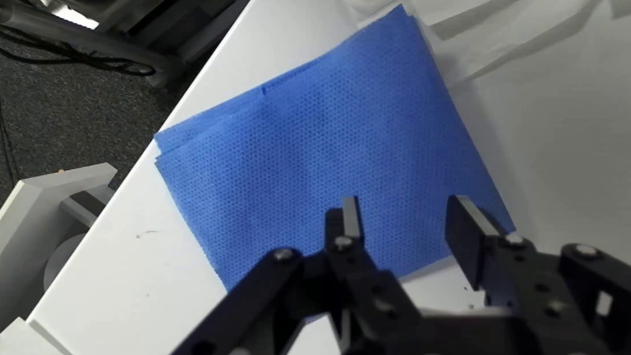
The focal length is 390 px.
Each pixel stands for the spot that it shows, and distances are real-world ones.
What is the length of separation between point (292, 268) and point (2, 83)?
156.3 centimetres

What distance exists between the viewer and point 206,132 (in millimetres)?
328

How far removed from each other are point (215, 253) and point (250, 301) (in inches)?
10.09

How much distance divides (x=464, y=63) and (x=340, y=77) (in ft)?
0.33

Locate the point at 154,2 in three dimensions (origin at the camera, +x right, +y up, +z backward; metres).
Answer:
(-0.422, 0.461, -1.046)

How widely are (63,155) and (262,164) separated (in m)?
1.25

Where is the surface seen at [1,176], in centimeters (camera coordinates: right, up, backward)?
(-102.9, 0.4, -132.5)

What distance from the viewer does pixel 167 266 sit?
1.176 feet

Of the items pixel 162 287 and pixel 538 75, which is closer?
pixel 538 75

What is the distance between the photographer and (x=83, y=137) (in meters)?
1.29

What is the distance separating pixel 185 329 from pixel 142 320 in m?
0.04

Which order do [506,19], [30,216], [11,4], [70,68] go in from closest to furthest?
[506,19] < [30,216] < [11,4] < [70,68]

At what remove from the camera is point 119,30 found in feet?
3.56

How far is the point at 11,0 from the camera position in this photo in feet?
1.88

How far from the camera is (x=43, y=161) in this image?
1.31m

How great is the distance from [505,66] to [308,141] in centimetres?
17.1

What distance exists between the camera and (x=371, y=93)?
0.31 meters

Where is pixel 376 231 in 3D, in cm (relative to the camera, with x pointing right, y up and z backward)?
(5.1, -4.4, -32.3)

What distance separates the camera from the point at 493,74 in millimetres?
315

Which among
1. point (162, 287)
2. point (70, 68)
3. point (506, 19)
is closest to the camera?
point (506, 19)

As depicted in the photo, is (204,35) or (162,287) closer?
(162,287)

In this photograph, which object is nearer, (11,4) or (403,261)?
(403,261)

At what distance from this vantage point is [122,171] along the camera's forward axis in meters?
1.30
